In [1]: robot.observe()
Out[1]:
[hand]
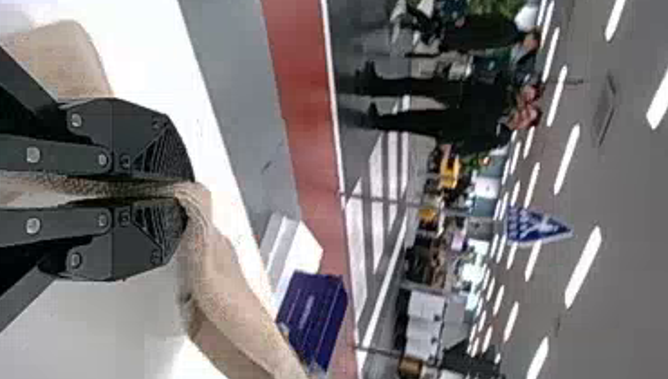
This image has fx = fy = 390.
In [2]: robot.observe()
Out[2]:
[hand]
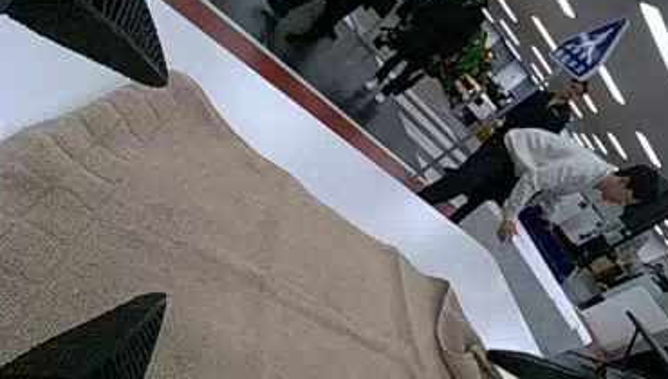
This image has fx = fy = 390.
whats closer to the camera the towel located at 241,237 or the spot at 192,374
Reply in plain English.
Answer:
The nearer one is the spot at 192,374.
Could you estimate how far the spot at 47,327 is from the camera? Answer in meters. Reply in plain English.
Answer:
It's about 0.20 meters away.
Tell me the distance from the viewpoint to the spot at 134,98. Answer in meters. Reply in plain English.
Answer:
0.35 meters.
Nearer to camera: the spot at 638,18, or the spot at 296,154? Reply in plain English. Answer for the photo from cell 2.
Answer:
The spot at 296,154, by the look of it.
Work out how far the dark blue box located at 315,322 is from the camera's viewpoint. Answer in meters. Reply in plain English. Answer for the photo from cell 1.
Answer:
2.28 meters, roughly.
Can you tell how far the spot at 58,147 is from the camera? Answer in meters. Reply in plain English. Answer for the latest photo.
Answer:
Looks like 0.26 meters.
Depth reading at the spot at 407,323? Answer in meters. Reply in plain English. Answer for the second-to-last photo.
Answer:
It's 8.73 meters away.
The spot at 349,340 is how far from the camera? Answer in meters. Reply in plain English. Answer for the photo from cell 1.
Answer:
5.10 meters from the camera.
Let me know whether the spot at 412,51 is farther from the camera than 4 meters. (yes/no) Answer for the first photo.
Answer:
yes
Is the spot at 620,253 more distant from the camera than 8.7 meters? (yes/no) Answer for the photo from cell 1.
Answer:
no
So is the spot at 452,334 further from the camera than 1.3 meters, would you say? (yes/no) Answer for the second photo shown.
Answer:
no
